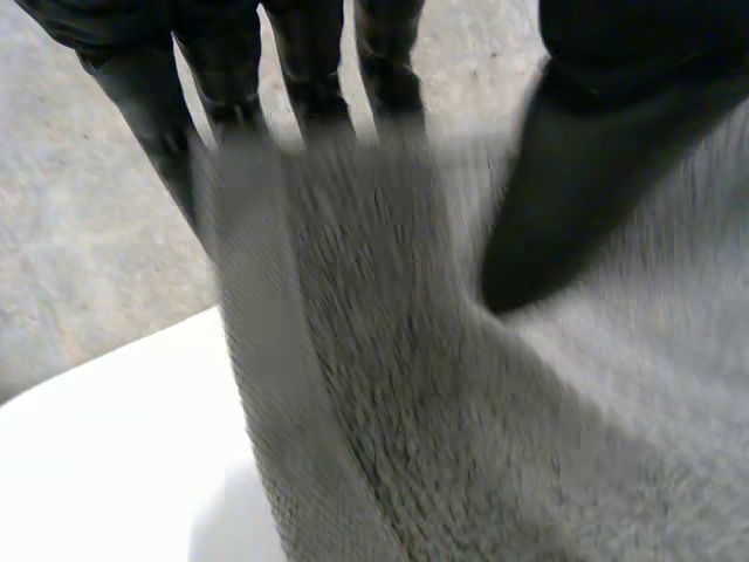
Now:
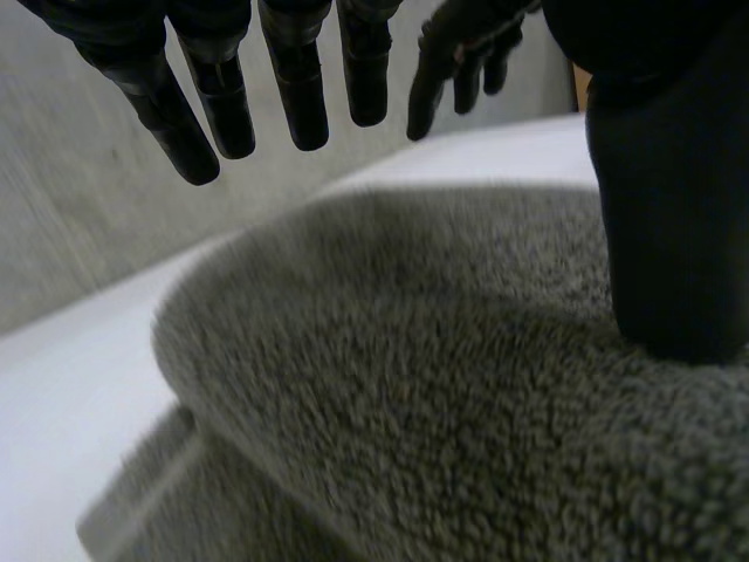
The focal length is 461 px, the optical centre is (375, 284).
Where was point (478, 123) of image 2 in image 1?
out of view
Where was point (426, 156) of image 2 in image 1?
out of view
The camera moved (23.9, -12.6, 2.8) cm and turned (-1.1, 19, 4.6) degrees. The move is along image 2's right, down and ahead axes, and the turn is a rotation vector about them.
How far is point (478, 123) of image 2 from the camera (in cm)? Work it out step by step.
Same point in image 1: out of view, so can't triangulate
Depth ≈ 101.0 cm
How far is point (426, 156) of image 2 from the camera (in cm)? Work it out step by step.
Same point in image 1: out of view, so can't triangulate
Depth ≈ 78.1 cm
